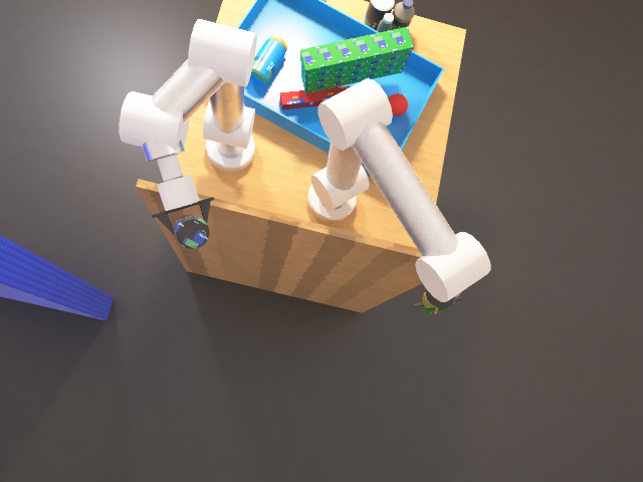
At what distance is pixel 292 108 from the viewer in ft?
5.44

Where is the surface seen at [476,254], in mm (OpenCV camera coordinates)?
(322, 28, 1136)

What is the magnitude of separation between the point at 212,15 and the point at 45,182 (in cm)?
113.7

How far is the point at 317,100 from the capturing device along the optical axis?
1.64 metres

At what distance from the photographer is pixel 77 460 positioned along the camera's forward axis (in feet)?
7.18

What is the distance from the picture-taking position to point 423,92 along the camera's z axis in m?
1.73

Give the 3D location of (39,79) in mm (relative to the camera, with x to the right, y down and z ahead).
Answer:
(-1301, -745, 2525)

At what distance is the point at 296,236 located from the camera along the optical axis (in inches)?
55.94

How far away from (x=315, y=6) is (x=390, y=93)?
357 millimetres

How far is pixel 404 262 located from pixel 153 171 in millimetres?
1497

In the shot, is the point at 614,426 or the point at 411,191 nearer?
the point at 411,191

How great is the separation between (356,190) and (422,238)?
1.126 feet

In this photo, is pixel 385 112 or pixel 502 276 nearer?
pixel 385 112

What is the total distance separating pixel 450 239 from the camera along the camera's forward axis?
3.739ft

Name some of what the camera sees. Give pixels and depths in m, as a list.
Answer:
- jar (191, 231): 1.112 m
- box (355, 59): 1.464 m
- bottle (403, 14): 1.664 m
- can (377, 12): 1.673 m

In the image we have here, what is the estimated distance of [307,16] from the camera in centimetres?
173.8

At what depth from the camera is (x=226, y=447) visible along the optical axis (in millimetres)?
2275
